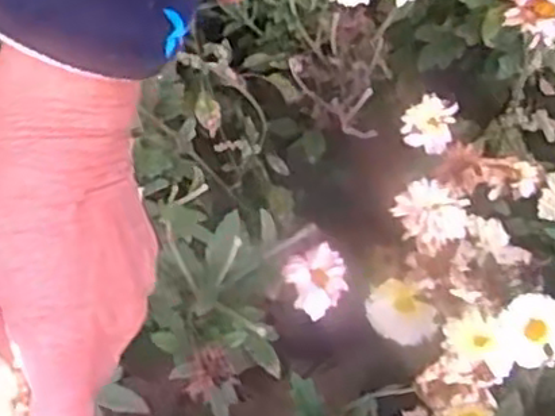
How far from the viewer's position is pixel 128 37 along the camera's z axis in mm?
247

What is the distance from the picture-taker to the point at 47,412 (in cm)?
27.1

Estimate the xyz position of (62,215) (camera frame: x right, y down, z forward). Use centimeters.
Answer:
(-6.7, 0.3, 25.7)

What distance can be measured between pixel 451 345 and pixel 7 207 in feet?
0.95

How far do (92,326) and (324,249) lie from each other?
18.5 centimetres

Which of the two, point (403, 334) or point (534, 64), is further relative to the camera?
point (403, 334)

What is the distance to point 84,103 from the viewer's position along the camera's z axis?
258mm

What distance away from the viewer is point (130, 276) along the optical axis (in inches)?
11.09

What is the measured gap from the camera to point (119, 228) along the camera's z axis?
11.00 inches

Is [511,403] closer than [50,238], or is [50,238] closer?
[50,238]

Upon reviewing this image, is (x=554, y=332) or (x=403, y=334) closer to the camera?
(x=554, y=332)

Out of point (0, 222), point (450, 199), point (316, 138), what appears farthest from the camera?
point (316, 138)

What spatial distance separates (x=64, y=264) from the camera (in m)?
0.26

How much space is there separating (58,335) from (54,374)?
0.045 ft

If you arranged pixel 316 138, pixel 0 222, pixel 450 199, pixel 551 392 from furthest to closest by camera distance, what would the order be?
pixel 316 138
pixel 551 392
pixel 450 199
pixel 0 222

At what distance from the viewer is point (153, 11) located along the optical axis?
0.809 feet

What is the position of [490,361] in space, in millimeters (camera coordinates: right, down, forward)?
(105, 77, 468)

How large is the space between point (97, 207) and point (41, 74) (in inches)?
1.85

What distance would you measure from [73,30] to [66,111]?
0.093 ft

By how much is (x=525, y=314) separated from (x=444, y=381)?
54 mm

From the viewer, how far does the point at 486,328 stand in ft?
1.56

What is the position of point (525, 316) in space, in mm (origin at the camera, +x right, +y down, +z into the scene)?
(122, 54, 469)

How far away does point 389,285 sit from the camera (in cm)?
52.0
